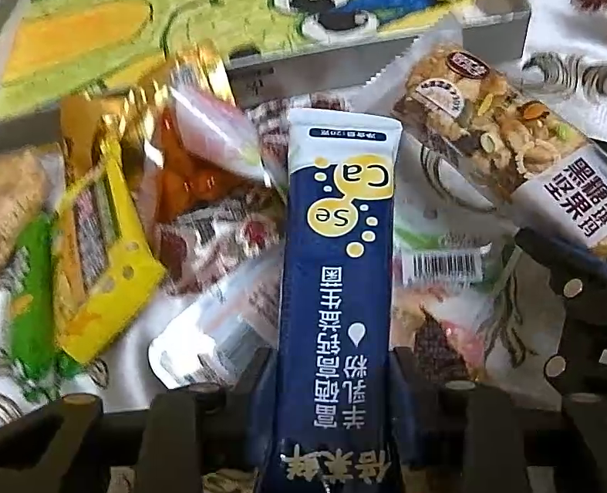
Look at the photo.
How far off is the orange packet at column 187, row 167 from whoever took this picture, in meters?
Depth: 0.228 m.
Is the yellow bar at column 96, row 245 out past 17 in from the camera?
No.
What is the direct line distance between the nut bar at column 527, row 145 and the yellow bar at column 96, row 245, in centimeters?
Close to 16.9 cm.
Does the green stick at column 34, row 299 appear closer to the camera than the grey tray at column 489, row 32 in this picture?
Yes.
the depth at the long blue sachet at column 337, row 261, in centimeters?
Roughly 17.0 cm.
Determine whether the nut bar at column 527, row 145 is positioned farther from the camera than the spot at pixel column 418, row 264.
No.
